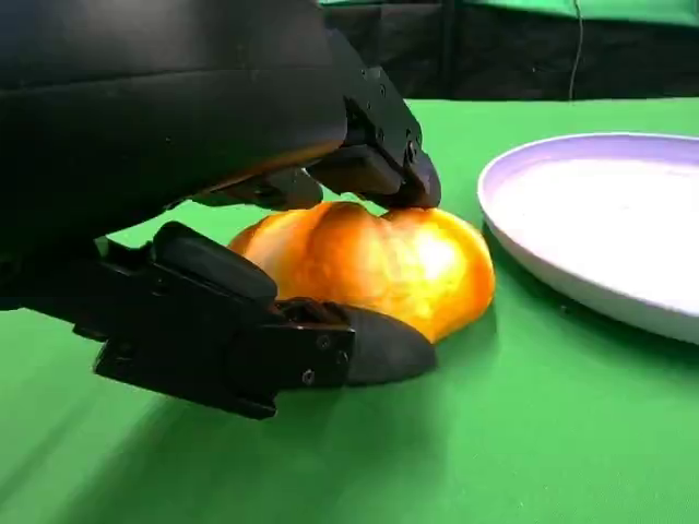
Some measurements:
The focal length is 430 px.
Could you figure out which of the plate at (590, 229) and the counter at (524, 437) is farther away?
the plate

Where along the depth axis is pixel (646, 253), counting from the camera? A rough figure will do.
207 millimeters

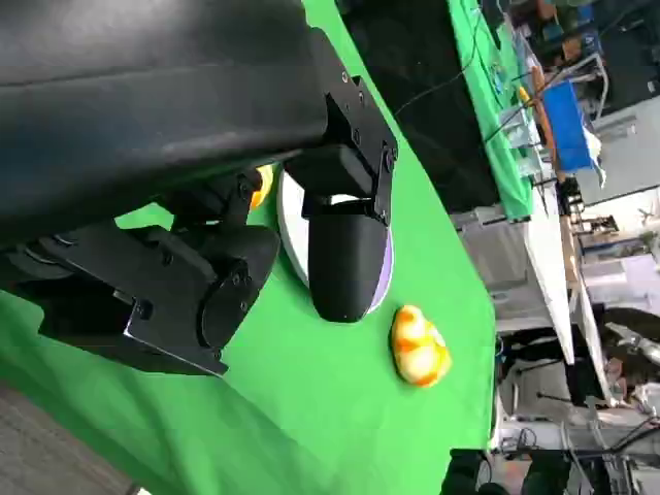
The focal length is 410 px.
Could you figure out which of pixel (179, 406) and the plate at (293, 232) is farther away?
the plate at (293, 232)

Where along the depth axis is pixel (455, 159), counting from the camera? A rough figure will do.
1069 millimeters

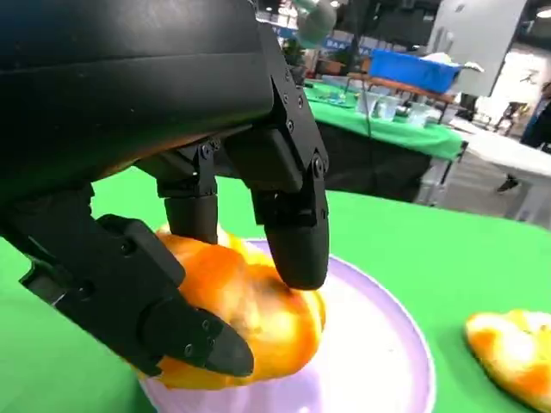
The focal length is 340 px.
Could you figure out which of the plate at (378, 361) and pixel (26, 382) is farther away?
the plate at (378, 361)

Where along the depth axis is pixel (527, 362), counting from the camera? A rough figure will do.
226 millimeters

